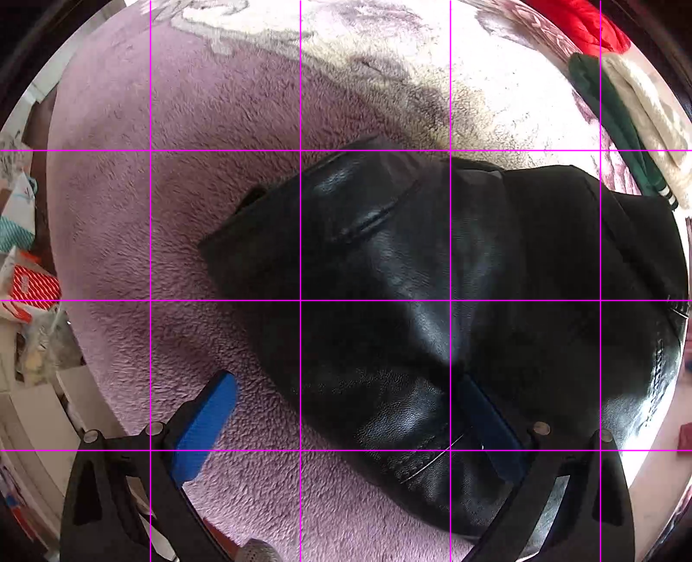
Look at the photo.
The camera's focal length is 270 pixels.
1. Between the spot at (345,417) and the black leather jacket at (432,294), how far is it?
6.9 centimeters.
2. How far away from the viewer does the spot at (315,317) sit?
11.6 centimeters.
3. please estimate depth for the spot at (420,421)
11.3 centimeters.
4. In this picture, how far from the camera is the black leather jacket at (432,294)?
11.9 centimeters.
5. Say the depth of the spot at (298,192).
11.1 centimeters.
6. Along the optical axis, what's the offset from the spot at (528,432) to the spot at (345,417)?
4.7 centimeters.
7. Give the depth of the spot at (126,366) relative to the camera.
13.2 centimeters.
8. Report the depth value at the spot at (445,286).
12.3 centimeters.
